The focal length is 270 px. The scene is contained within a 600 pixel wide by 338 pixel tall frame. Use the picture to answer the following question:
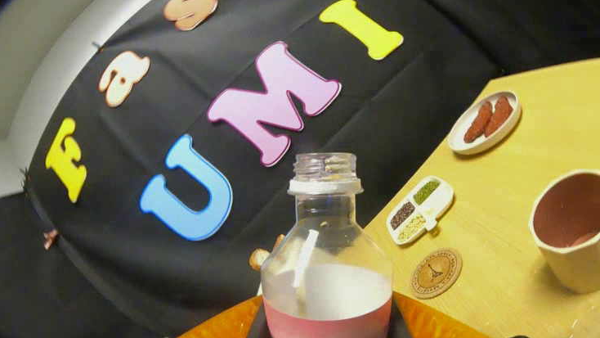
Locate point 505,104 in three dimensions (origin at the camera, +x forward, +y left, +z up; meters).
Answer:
(0.464, -0.460, 0.182)

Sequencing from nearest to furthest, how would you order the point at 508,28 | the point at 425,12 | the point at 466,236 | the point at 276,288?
the point at 276,288 < the point at 466,236 < the point at 508,28 < the point at 425,12

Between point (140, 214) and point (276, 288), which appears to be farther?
point (140, 214)

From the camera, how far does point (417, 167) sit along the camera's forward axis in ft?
2.432

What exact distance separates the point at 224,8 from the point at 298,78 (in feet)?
1.452

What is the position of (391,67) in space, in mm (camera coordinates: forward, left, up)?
(743, -274, 367)

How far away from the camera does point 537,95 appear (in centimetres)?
40.3

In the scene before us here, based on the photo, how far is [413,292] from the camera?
314 mm

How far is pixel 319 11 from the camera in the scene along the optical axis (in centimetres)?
74.8

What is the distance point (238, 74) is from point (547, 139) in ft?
2.603

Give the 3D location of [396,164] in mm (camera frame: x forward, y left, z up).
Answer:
(744, -278, 16)

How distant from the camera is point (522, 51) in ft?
2.014

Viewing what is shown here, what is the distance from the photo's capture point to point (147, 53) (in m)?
0.763

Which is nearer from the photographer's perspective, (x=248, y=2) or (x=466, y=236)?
(x=466, y=236)

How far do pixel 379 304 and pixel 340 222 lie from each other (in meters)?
0.046

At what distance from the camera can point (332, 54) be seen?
746 millimetres

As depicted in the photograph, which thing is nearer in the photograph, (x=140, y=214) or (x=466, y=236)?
(x=466, y=236)

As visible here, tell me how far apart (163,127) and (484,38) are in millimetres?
1170

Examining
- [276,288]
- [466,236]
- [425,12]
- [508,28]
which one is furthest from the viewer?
[425,12]

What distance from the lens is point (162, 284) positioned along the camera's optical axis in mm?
766

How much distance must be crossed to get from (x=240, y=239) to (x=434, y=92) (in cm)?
79.2

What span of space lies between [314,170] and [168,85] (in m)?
0.841

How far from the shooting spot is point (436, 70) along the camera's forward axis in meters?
0.742
